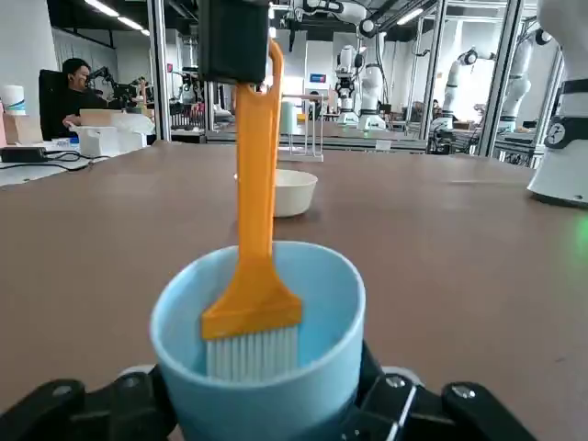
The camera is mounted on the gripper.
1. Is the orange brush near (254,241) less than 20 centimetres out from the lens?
Yes.
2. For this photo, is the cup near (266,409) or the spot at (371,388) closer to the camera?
The cup near (266,409).
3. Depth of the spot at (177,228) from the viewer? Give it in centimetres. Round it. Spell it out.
Forty-three centimetres.
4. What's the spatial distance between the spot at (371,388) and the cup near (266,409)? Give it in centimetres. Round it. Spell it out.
Four centimetres.
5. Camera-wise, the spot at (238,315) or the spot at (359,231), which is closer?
The spot at (238,315).
